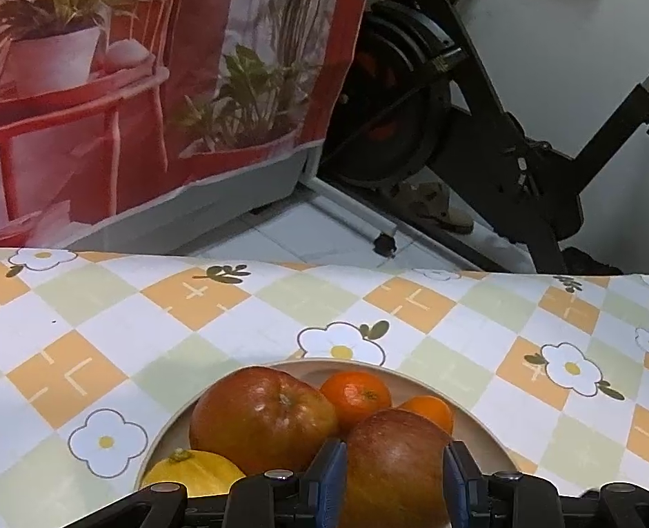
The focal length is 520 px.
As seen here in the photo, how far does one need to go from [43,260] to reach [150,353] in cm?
13.6

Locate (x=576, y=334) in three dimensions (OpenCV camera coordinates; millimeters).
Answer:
(214, 57, 400)

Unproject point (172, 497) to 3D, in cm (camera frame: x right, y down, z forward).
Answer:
(-3.2, 4.6, 9.4)

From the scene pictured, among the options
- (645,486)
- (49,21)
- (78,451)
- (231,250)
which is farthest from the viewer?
(231,250)

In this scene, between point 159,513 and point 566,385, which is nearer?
point 159,513

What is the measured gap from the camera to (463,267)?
1.345m

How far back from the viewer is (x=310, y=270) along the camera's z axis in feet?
1.338

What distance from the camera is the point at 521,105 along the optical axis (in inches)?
51.78

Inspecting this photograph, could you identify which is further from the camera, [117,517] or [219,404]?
[219,404]

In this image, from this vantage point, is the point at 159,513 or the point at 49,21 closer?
the point at 159,513

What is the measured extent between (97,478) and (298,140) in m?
1.077

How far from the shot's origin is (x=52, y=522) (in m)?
0.202

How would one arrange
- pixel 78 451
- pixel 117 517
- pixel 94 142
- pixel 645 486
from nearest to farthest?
pixel 117 517 < pixel 78 451 < pixel 645 486 < pixel 94 142

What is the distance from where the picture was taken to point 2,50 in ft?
1.770

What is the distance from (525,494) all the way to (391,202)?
1368 mm

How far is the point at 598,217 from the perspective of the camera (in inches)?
51.52

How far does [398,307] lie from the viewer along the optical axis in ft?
1.262

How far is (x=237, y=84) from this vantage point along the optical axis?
957 mm

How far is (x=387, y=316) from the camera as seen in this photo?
0.371 meters

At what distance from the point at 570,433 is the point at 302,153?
43.33 inches

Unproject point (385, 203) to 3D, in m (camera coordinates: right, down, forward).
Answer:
(0.166, -0.168, 1.428)

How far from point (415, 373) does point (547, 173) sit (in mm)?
912

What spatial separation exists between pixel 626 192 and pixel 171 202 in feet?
3.766
